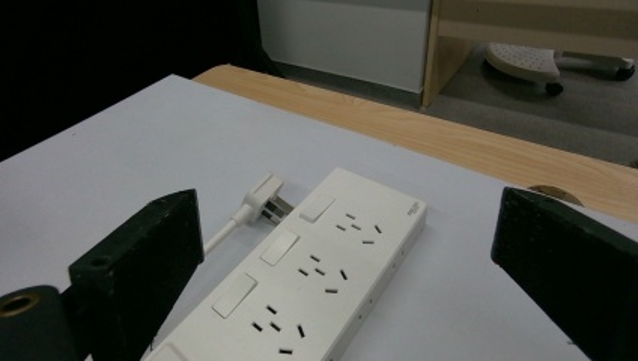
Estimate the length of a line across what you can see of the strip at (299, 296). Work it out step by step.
Physical size ≈ 8.7 cm
Opposite edges: (254, 250), (346, 343)
Size in the image = √((346 - 254)² + (343 - 250)²) = 131 px
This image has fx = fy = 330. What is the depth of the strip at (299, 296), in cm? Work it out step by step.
Distance from the camera = focal length × physical size / size in the image = 330 × 8.7 / 131 = 21.9 cm
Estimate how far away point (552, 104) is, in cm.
141.2
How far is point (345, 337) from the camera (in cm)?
19.3
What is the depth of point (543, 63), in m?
1.459
